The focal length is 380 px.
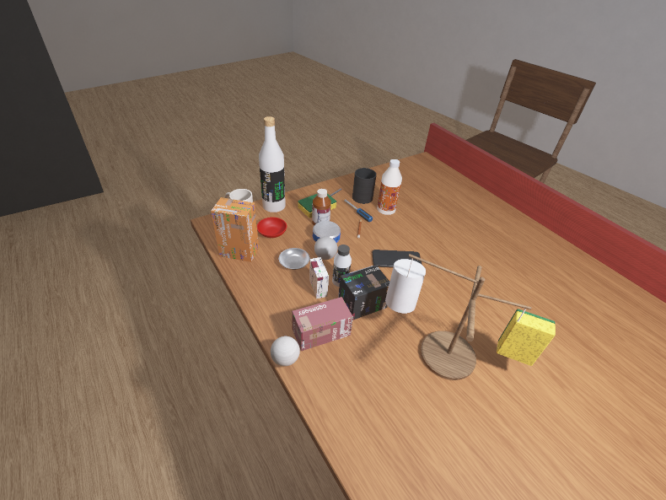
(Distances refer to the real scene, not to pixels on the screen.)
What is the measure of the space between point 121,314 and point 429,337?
55.73 inches

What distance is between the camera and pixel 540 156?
2069 mm

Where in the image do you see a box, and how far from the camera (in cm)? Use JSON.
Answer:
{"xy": [364, 291], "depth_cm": 91.3}

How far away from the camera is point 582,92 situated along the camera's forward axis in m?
1.84

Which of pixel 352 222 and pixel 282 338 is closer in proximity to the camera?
pixel 282 338

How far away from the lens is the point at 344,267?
0.99m

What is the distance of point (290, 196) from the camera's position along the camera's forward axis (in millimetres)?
1345

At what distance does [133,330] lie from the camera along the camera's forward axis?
5.404 ft

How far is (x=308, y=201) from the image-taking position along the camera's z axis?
1.28 m

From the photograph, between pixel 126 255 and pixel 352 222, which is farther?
pixel 126 255

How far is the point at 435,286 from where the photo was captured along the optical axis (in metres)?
1.06

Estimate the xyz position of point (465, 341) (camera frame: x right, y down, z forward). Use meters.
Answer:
(0.314, 0.217, 0.912)

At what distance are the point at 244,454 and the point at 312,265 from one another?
77.4 cm

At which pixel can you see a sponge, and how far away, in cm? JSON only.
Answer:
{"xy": [526, 337], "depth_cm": 76.4}

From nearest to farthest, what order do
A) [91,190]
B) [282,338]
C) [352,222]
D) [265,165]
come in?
[282,338]
[265,165]
[352,222]
[91,190]

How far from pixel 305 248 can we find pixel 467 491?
2.331 feet

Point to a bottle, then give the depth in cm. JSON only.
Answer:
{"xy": [271, 169], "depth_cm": 116.4}

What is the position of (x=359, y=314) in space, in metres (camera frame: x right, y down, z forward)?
(0.066, 0.158, 0.952)

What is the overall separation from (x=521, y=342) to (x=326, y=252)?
0.53 m

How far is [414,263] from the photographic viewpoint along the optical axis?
33.16 inches

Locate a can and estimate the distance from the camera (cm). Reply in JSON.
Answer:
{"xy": [326, 230], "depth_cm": 115.8}
